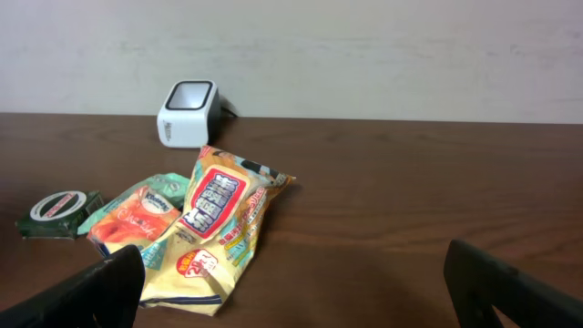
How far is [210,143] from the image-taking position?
1.671ft

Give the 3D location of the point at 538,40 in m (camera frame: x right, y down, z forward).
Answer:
(0.400, -0.195, 0.468)

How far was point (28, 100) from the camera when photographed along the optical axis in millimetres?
658

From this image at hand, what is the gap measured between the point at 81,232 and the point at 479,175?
1.657 ft

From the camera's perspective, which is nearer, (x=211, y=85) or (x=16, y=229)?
(x=16, y=229)

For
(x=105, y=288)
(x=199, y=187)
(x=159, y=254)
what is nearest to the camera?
(x=105, y=288)

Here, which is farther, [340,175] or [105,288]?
[340,175]

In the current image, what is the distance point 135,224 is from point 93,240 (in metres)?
0.038

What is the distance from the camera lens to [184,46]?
21.56 inches

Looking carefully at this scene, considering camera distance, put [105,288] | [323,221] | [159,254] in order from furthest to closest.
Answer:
1. [323,221]
2. [159,254]
3. [105,288]

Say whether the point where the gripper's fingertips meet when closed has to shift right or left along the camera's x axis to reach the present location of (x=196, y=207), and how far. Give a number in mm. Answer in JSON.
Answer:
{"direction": "left", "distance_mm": 87}

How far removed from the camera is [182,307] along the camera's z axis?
24.2 cm

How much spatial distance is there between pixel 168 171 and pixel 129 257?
38.7 centimetres

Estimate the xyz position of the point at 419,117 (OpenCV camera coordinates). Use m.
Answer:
(0.247, -0.087, 0.558)

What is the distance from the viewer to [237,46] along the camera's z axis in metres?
0.537

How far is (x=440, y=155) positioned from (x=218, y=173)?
342 millimetres

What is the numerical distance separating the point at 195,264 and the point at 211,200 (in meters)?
0.060

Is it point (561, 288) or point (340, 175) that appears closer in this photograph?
point (561, 288)

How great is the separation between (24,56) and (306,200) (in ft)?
2.190

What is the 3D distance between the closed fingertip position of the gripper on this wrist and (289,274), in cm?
20.3

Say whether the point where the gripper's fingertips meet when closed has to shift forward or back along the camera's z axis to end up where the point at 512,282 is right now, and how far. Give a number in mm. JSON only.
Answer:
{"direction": "back", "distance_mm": 28}

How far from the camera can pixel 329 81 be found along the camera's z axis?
547 millimetres

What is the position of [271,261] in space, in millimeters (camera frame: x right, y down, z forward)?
(-17, 100, 298)

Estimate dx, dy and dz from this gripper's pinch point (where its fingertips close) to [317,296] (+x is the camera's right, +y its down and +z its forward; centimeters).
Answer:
(2.6, 8.5, 16.8)

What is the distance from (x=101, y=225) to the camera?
0.936ft

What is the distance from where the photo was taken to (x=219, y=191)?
0.296 m

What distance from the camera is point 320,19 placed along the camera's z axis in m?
0.495
